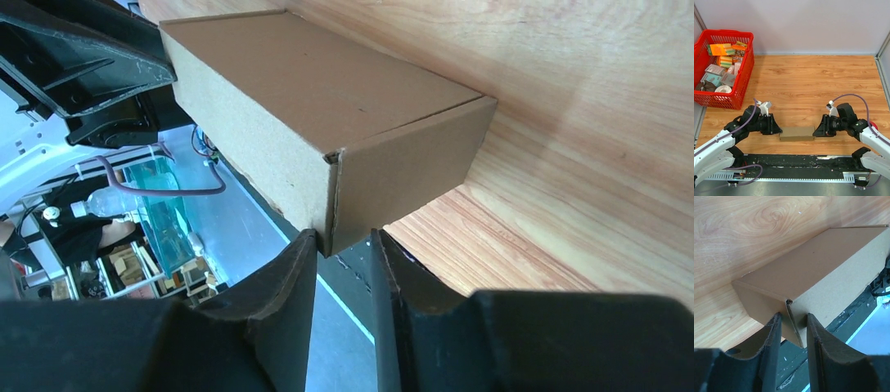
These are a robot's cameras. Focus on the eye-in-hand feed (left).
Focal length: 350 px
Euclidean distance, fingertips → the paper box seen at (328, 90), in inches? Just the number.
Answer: 2.5
